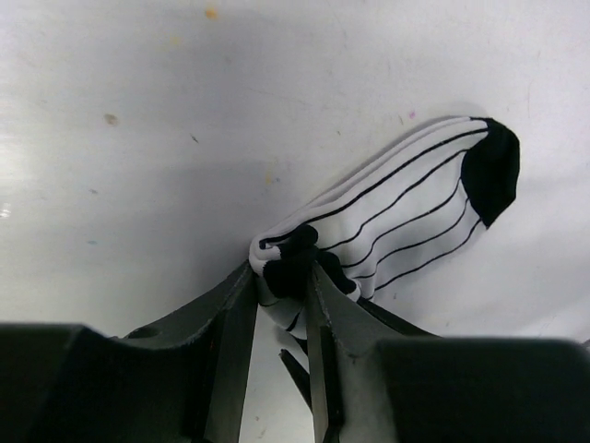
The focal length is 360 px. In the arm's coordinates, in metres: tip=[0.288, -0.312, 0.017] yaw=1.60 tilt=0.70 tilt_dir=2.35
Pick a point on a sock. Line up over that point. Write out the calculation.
Sock: pixel (425, 198)
Spot straight below the gripper: (279, 266)
Offset right in the picture ≈ 0.085 m
Offset up in the picture ≈ 0.014 m
Picture right, in the arm's axes = (cos(yaw), sin(yaw)) = (cos(1.60), sin(1.60)) = (-0.029, 1.000)
Picture up, in the arm's axes = (-sin(yaw), cos(yaw)) = (-1.000, -0.029)
Move = offset right · picture right + offset up · picture up = 0.085 · (-0.029, 1.000) + 0.014 · (-1.000, -0.029) = (-0.016, 0.085) m
Target = tip + move = (0.288, -0.312) + (-0.016, 0.085) = (0.272, -0.227) m
Distance to move = √((-0.016)² + 0.085²) = 0.086 m
Already lined up (within 0.02 m)? 0.086 ≥ 0.02, so no
